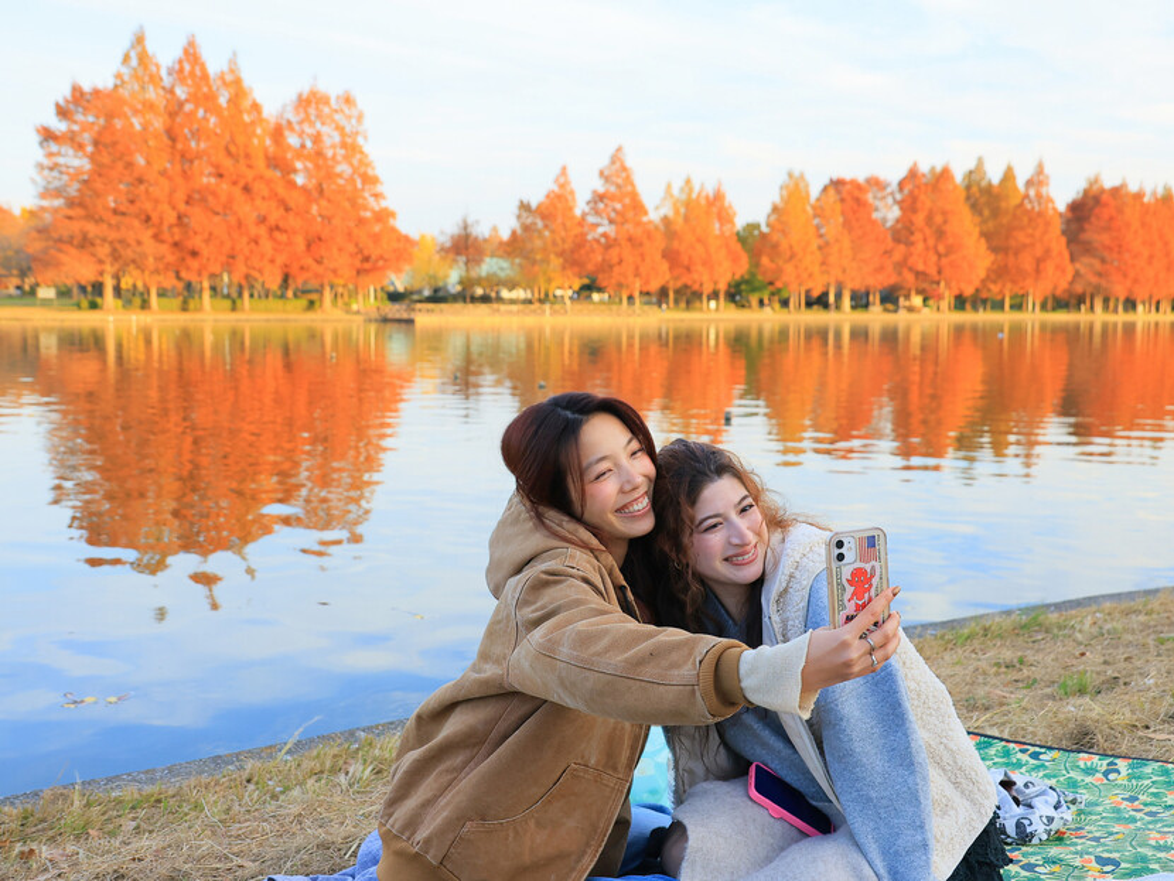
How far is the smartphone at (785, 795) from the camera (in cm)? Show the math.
Opposite edges: (748, 770), (831, 832)
True size parallel to the image plane: about 26.2 cm
Apparent size = sqrt((831 - 748)^2 + (832 - 770)^2) = 104 px
Focal length: about 1050 px
Depth = focal length * true size / apparent size = 1050 * 26.2 / 104 = 264.5 cm
